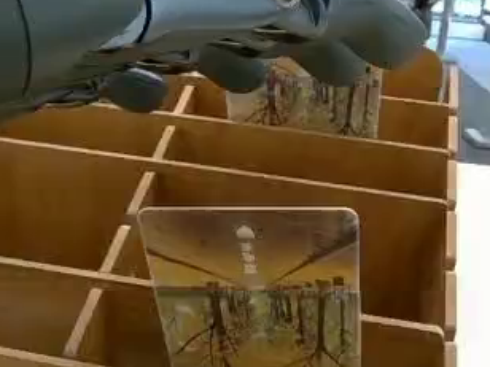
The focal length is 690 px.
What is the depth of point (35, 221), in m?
0.240
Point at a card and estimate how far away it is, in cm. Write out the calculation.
Pixel: (255, 267)
Edge pixels: (158, 307), (360, 307)
Apparent span = 360 − 158 = 202 px
True span ≈ 5.1 cm
Distance = focal length × true span / apparent span = 690 × 5.1 / 202 = 17.4 cm
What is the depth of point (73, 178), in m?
0.231
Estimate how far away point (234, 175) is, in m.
0.219
